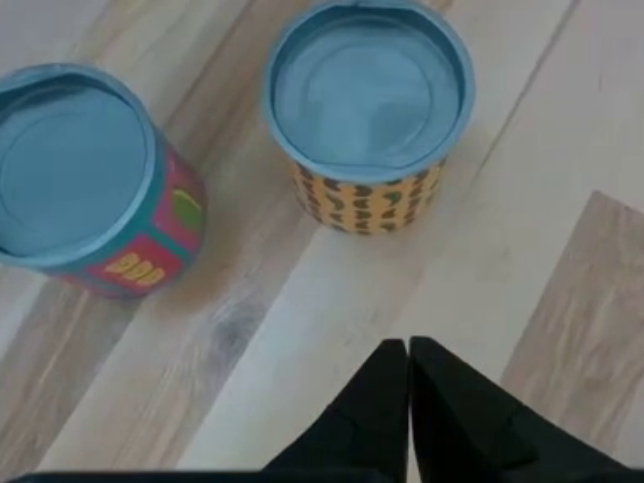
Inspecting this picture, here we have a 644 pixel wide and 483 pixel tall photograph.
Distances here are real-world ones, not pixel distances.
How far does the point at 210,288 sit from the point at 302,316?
0.037 meters

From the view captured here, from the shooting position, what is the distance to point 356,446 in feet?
0.203

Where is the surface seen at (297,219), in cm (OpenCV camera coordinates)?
(-0.9, -0.8, 21.7)

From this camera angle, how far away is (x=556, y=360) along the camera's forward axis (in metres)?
0.196

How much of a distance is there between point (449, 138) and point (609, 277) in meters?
0.094

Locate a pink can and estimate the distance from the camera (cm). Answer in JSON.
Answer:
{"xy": [63, 170], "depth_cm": 17.4}

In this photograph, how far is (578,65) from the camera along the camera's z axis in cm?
22.7

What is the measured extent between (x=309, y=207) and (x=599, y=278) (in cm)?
11.4

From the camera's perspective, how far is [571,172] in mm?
215

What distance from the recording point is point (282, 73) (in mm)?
173

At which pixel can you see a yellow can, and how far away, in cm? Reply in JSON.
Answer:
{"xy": [368, 112], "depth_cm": 17.0}

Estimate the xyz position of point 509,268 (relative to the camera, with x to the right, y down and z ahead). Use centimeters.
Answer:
(7.2, 1.0, 20.6)

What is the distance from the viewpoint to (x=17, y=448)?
0.658ft

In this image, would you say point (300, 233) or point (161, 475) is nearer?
point (161, 475)

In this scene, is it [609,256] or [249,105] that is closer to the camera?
[609,256]

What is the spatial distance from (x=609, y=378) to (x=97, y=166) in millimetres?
190

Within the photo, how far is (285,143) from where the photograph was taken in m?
0.164

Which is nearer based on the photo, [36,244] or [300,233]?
[36,244]

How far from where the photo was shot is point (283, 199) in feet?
0.720
